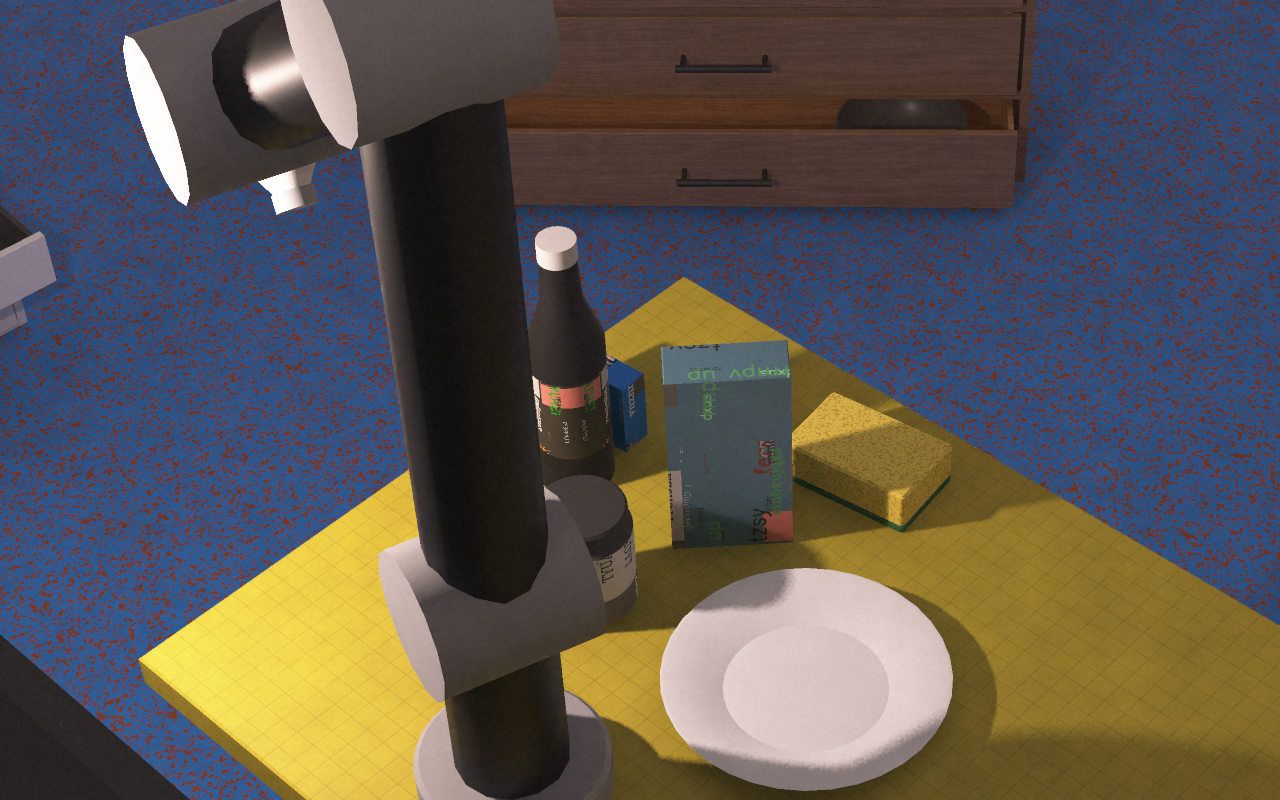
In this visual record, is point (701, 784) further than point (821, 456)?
No

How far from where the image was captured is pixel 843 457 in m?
1.887

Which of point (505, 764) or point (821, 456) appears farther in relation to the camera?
point (821, 456)

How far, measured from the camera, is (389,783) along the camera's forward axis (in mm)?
1726

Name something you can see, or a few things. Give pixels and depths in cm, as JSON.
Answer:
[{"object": "plate", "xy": [806, 679], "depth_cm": 177.2}, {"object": "bottle", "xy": [568, 367], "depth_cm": 183.4}]

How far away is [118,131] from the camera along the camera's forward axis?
389.8cm

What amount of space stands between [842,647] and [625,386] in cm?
27.4

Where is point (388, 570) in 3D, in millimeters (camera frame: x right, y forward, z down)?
(-159, 1574, 108)

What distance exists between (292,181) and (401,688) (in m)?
0.376

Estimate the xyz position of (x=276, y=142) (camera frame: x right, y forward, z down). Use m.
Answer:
(-0.207, 1.418, -0.146)

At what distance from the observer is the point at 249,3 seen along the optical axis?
144.6 cm

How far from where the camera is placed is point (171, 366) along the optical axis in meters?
3.482

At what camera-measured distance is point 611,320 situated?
350.9 centimetres

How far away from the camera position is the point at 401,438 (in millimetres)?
3352

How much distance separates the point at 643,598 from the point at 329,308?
1794 mm

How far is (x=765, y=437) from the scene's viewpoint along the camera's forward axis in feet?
5.910

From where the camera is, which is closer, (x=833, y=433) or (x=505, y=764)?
(x=505, y=764)

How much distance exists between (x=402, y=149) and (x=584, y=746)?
21.53 inches
